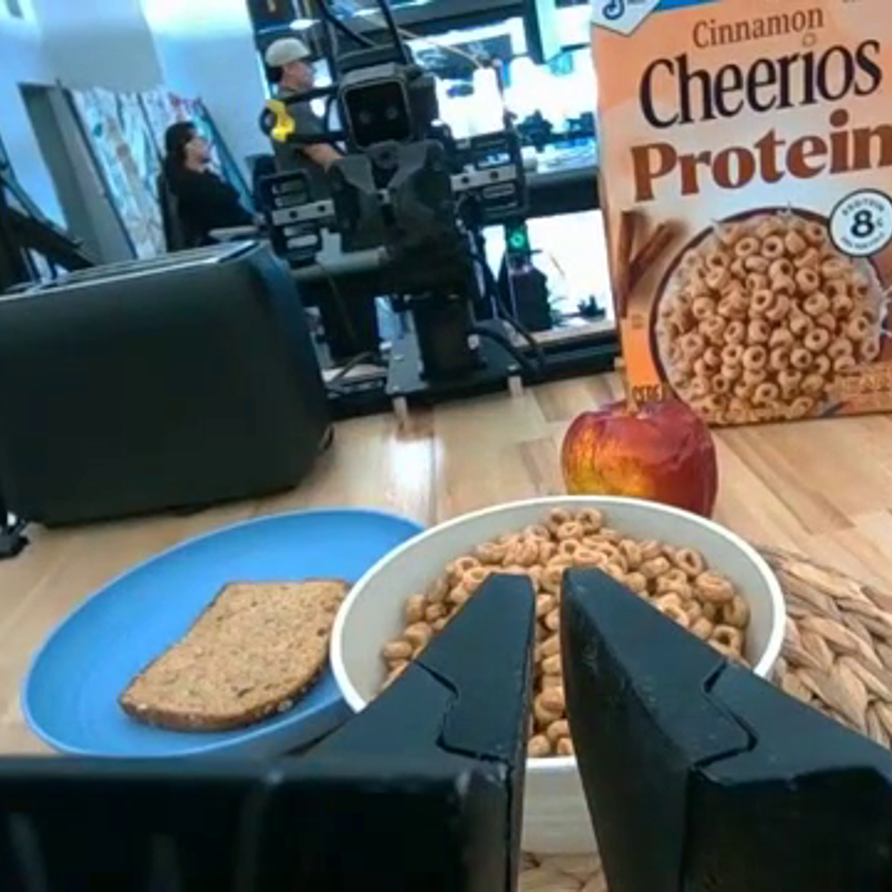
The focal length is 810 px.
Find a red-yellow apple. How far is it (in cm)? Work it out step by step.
Location: (635, 449)
Edges: (566, 438), (713, 461)
Size in pixels = √((713 − 566)² + (461 − 438)²) = 149 px
Actual size ≈ 7.0 cm
Distance from the camera = focal length × actual size ÷ size in pixels = 810 × 7.0 ÷ 149 = 38.1 cm
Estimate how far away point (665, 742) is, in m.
0.07
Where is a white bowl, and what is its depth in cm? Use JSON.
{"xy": [558, 828], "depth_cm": 23.8}
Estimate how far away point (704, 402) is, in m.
0.59
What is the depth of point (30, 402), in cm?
56.9
